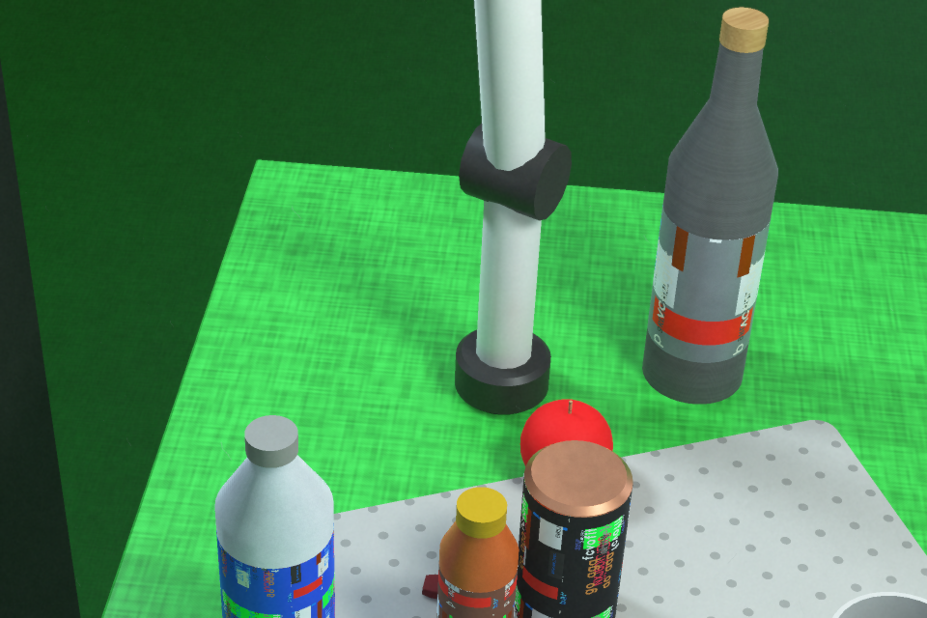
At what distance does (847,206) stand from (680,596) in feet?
6.252

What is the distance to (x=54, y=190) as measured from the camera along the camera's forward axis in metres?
2.915

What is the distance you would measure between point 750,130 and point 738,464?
24.1 cm

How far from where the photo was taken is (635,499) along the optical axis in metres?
1.229

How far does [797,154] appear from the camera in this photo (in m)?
3.084

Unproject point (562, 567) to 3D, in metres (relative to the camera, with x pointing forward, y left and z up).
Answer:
(1.075, -0.060, -0.157)

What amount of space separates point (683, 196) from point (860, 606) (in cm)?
31.2

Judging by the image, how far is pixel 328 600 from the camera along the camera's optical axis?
106.4cm

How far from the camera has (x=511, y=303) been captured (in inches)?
49.01

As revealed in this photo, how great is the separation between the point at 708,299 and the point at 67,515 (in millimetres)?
1312

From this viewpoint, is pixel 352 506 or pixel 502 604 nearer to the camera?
pixel 502 604

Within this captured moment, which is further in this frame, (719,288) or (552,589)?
(719,288)

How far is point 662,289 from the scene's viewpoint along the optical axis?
127.1cm

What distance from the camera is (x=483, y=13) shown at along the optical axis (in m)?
1.086

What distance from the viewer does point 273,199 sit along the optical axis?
1501 mm

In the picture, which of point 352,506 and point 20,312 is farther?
point 20,312

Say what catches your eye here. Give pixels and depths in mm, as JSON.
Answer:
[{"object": "can", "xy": [573, 531], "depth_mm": 1055}]

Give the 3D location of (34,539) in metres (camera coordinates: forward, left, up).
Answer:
(1.752, 0.424, -0.228)
